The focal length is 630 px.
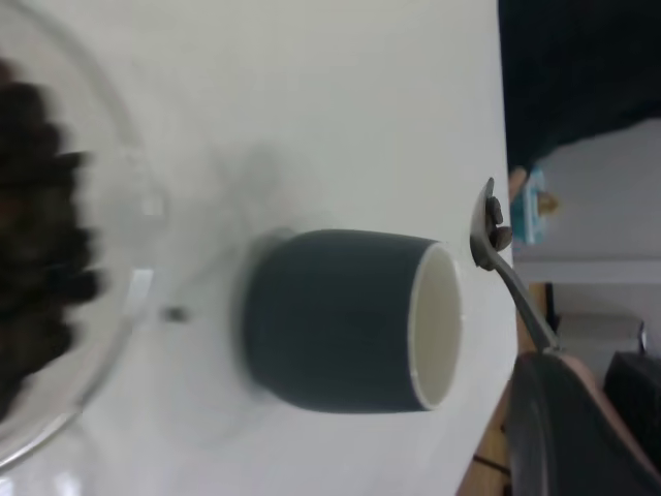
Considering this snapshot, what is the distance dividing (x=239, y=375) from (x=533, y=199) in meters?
1.17

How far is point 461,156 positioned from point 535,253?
34.99 inches

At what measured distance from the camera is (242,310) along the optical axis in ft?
1.03

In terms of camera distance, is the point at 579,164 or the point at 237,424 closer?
the point at 237,424

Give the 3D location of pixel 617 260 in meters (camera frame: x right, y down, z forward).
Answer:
(0.613, 0.012, 1.401)

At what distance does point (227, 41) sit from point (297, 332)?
0.479ft

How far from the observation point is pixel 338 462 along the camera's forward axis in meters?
0.41

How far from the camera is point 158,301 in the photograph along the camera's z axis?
0.870ft

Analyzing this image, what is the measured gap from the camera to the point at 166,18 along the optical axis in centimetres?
27.3

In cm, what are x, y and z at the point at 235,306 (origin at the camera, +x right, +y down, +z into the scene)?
(-5.0, 2.5, 31.1)

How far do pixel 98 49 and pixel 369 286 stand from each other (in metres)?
0.14

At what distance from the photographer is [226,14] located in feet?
1.02

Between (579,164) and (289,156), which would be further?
(579,164)

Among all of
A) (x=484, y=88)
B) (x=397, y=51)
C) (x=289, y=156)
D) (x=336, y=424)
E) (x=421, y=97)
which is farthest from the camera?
(x=484, y=88)

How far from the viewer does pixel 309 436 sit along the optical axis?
37.6 centimetres

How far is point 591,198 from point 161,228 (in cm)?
129.4

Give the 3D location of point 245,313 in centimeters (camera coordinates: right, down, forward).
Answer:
(-4.5, 2.9, 31.0)

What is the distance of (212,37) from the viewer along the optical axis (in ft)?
0.99

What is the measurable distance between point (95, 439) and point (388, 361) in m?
0.12

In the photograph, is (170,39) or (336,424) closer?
(170,39)

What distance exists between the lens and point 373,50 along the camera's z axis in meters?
0.47

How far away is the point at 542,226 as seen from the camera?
1415 mm

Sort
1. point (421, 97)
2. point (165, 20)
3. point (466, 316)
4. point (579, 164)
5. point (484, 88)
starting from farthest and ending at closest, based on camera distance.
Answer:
point (579, 164)
point (484, 88)
point (466, 316)
point (421, 97)
point (165, 20)
